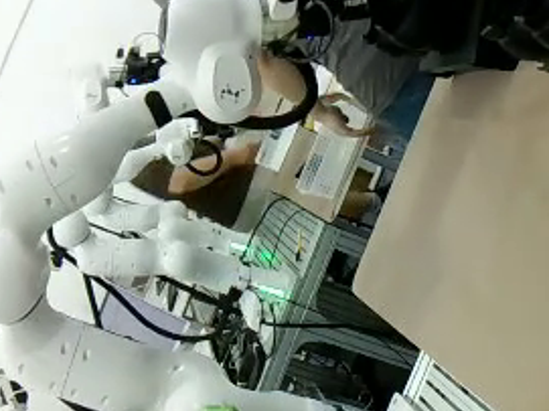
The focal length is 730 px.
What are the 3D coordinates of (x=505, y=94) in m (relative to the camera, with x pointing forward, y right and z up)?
(0.945, 0.307, 0.152)

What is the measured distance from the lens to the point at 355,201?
222.9 cm

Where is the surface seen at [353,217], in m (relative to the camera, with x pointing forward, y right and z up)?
(2.232, 0.240, -0.037)

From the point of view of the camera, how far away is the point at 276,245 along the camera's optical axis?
2506 mm

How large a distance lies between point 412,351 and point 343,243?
0.445 metres

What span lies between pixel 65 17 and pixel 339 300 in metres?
2.341

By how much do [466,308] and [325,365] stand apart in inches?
72.08

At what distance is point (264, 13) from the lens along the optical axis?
0.938 metres

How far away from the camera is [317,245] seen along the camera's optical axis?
209.9 centimetres

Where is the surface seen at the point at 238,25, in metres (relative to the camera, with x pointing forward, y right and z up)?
(0.928, -0.052, 0.230)

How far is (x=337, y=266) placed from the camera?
2322 mm

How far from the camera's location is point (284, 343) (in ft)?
6.930

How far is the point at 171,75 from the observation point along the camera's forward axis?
95.8 cm

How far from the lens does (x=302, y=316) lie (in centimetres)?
211.6

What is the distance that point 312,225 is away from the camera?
86.88 inches
